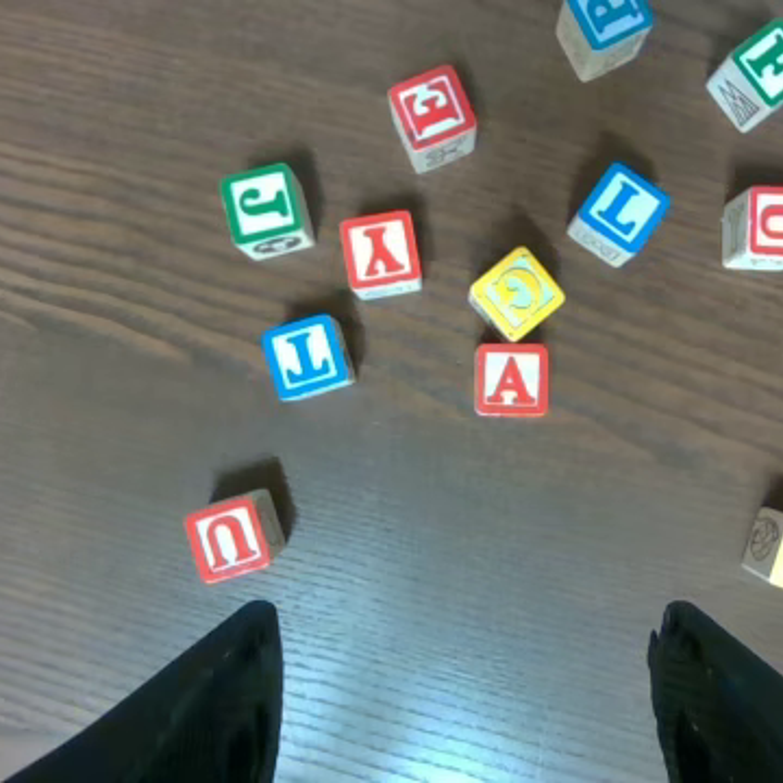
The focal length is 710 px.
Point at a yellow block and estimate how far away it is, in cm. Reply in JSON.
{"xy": [516, 294], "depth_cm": 30.0}
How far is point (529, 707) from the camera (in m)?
0.328
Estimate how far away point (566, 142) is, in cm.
33.1
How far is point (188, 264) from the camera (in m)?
0.326
